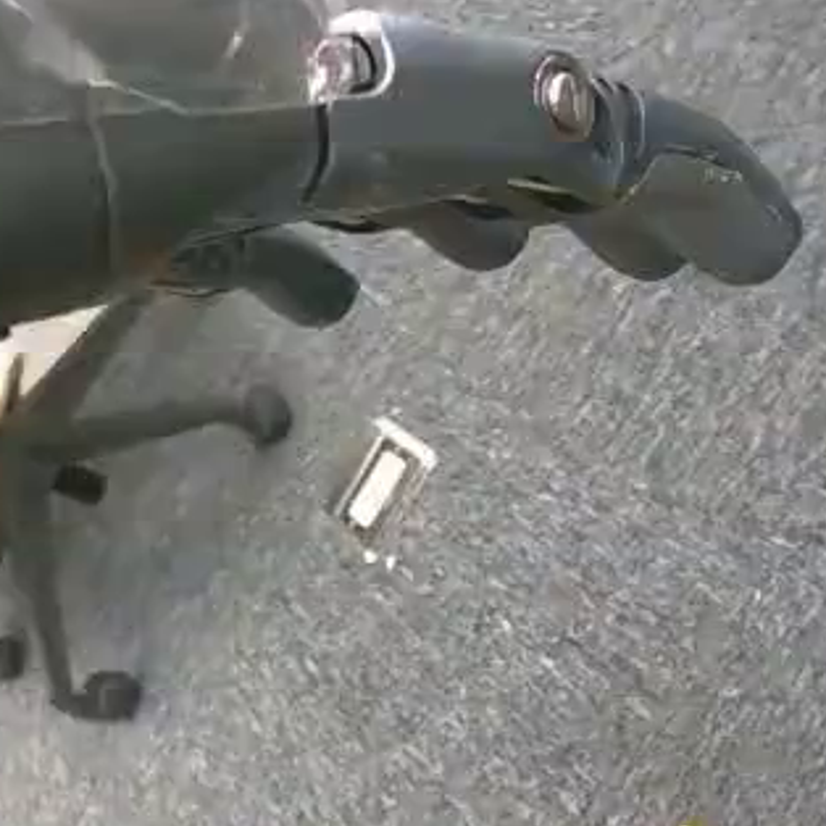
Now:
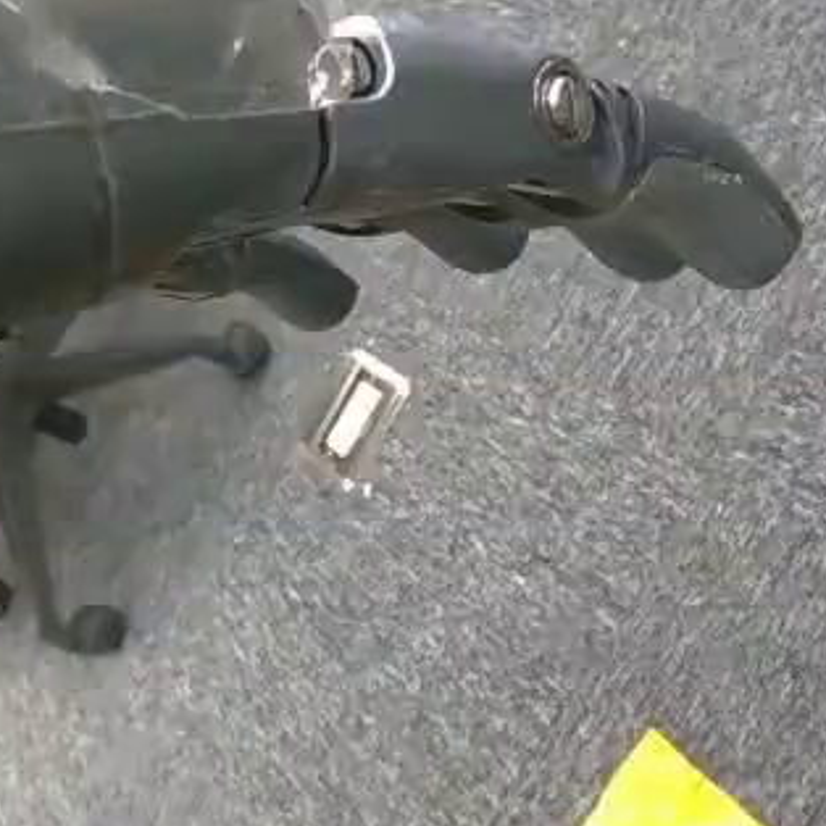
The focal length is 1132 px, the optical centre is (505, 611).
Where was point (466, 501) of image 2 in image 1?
[492, 577]
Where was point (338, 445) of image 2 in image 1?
[361, 515]
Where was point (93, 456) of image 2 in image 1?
[111, 518]
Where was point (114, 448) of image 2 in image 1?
[132, 511]
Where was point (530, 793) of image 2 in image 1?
out of view
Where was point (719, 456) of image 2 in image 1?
[757, 541]
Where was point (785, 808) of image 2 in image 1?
out of view
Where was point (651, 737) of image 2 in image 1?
out of view
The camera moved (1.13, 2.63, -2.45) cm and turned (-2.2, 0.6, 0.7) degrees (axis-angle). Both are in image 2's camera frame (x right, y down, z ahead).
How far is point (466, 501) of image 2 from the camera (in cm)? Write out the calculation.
Match in image 1: (492, 577)
Lens distortion: small
Corrected for the turn = (492, 577) rotated by (2.2, -0.6, -0.7) degrees = (479, 534)
Disparity in y = 534 - 501 = 33 px
Pixels from centre = 534 - 611 = -77 px
Depth = (focal length × move down - pixels from centre × move ahead) / disparity = (1132 × 2.63 - (-77) × (-2.45)) / 33 = (2977.16 - 188.65) / 33 = 2788.51 / 33 = 84.5 cm
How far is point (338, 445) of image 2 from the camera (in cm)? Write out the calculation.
Match in image 1: (361, 515)
Lens distortion: small
Corrected for the turn = (361, 515) rotated by (2.2, -0.6, -0.7) degrees = (347, 473)
Disparity in y = 473 - 445 = 28 px
Pixels from centre = 473 - 611 = -138 px
Depth = (focal length × move down - pixels from centre × move ahead) / disparity = (1132 × 2.63 - (-138) × (-2.45)) / 28 = (2977.16 - 338.1) / 28 = 2639.06 / 28 = 94.3 cm
